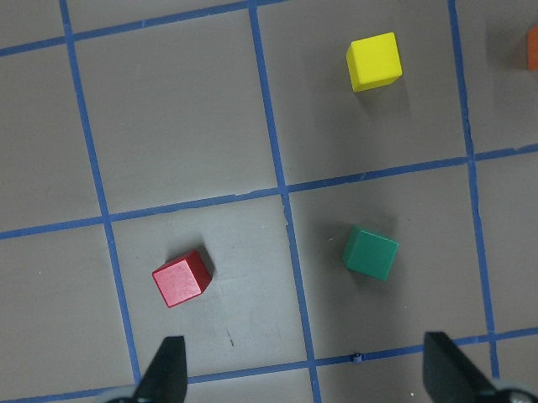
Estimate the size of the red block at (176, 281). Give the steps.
Physical size ≈ 6.4 cm
Opposite edges: (160, 290), (205, 268)
Size in the image = √((205 − 160)² + (290 − 268)²) = 50 px
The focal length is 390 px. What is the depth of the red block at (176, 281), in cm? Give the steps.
Distance from the camera = focal length × physical size ÷ size in the image = 390 × 6.4 ÷ 50 = 49.9 cm
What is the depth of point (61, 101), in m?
0.510
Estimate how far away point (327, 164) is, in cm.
50.4
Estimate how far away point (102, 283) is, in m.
0.531
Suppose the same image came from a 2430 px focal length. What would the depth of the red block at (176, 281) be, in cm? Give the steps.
Distance from the camera = focal length × physical size ÷ size in the image = 2430 × 6.4 ÷ 50 = 311.0 cm
